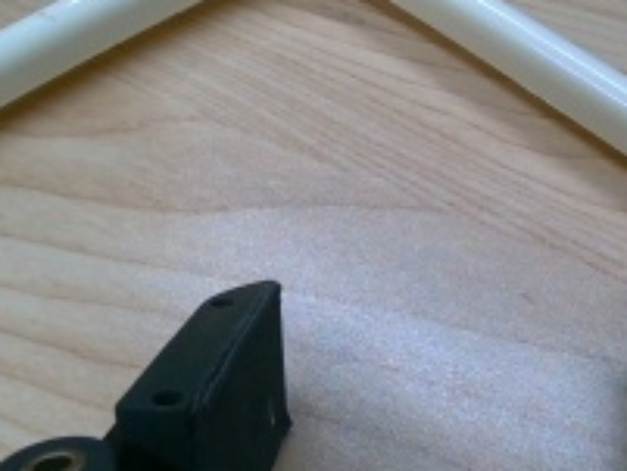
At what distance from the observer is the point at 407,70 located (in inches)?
5.87

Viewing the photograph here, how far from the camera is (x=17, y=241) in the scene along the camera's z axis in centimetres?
13.4

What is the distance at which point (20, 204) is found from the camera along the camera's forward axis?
14.0 centimetres

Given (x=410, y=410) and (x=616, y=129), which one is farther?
(x=616, y=129)

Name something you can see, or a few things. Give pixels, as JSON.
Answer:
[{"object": "ring", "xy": [506, 32]}]

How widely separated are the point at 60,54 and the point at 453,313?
10.2 centimetres

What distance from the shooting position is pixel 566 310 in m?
0.111

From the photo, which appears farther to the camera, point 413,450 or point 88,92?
point 88,92

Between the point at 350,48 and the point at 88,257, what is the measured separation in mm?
71

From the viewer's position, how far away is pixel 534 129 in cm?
13.5

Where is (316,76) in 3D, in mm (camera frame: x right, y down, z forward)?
(1, -34, 151)

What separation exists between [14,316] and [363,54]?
0.087 metres

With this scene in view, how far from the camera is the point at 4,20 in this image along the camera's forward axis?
6.82 inches

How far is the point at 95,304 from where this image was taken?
124 millimetres

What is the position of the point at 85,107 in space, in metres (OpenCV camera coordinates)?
(-0.047, -0.026, 0.153)

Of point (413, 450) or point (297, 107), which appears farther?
point (297, 107)

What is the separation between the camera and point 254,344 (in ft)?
0.264

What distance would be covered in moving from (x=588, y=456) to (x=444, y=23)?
0.096 metres
